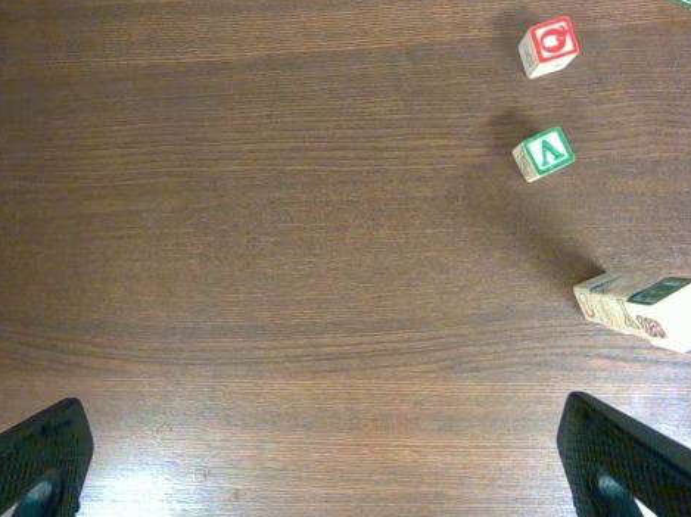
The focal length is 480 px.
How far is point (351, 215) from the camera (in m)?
0.403
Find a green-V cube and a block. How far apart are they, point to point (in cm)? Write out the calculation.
Green-V cube: pixel (544, 155), depth ≈ 35.7 cm
Block: pixel (656, 308), depth ≈ 26.2 cm
Gap across the image ≈ 10.6 cm
Depth gap = 35.7 − 26.2 = 9.5 cm
Distance = √(gap across the image² + depth gap²) = √(10.6² + 9.5²) = 14.2 cm
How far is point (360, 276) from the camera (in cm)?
40.1
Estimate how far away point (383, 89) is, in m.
0.403
